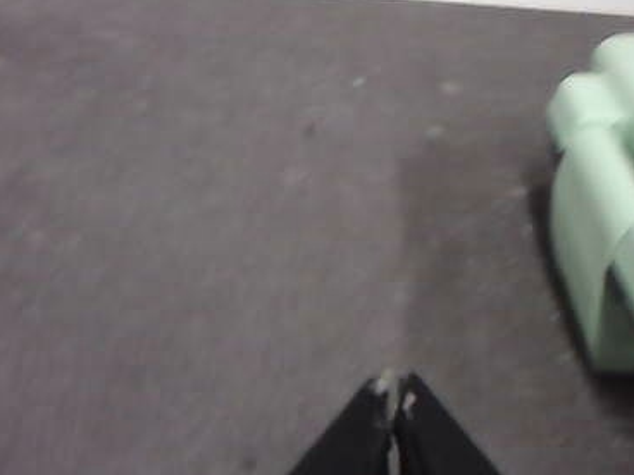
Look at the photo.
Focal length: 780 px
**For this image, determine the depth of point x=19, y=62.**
Around 0.518 meters.

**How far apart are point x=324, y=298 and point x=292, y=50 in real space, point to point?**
Around 0.281 meters.

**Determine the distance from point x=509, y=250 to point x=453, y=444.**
Around 0.285 meters.

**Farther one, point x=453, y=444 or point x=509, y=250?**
Point x=509, y=250.

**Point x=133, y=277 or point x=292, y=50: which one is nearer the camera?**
Point x=133, y=277.

